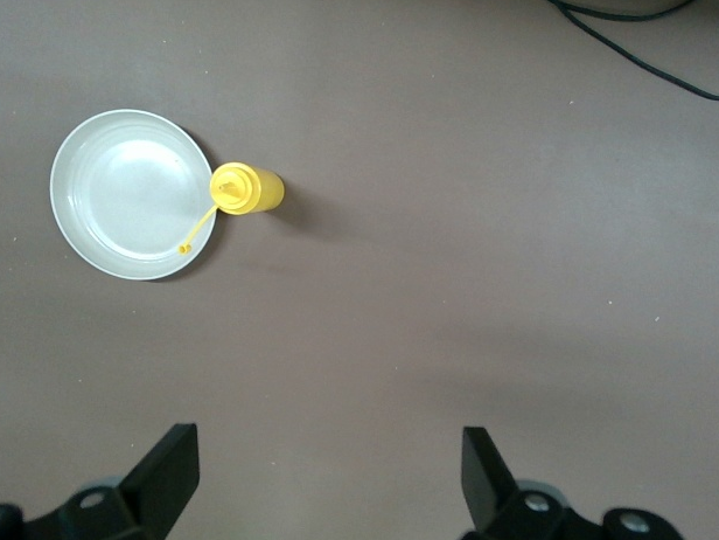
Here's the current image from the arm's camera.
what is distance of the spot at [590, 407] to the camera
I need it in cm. 58.3 cm
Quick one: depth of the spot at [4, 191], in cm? 56.1 cm
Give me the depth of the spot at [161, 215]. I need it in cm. 55.4 cm
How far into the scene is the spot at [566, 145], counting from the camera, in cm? 53.4 cm
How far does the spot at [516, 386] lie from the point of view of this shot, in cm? 58.1 cm
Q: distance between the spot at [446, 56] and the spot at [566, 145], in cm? 17.7 cm
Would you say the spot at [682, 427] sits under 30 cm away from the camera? no
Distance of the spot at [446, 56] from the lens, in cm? 52.2 cm
